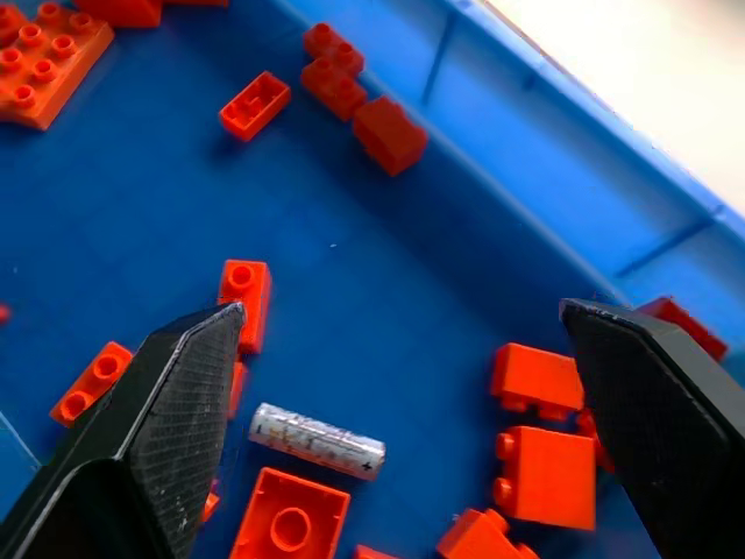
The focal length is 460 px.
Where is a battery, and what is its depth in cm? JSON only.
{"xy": [317, 440], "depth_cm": 14.7}
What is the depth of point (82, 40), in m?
0.195
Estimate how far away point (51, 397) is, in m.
0.154
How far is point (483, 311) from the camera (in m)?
0.185
